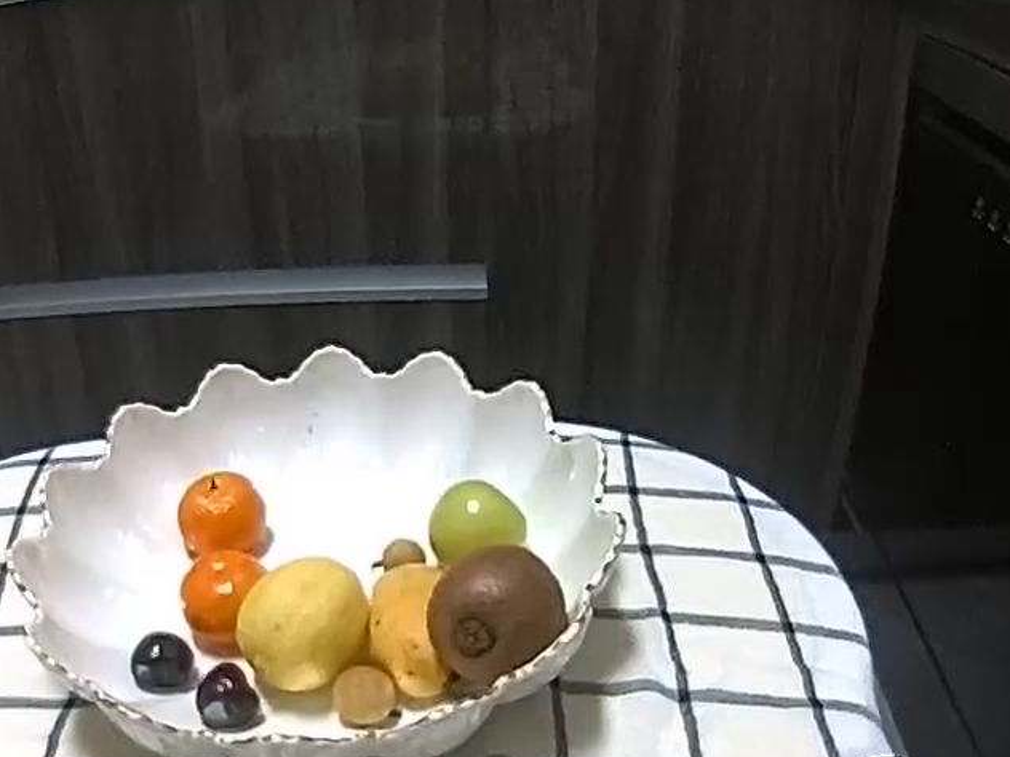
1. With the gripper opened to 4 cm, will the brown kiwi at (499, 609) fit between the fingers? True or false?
false
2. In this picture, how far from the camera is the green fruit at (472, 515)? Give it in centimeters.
47.0 cm
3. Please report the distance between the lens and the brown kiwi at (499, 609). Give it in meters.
0.376 m
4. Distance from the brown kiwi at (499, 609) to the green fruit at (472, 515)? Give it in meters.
0.101 m
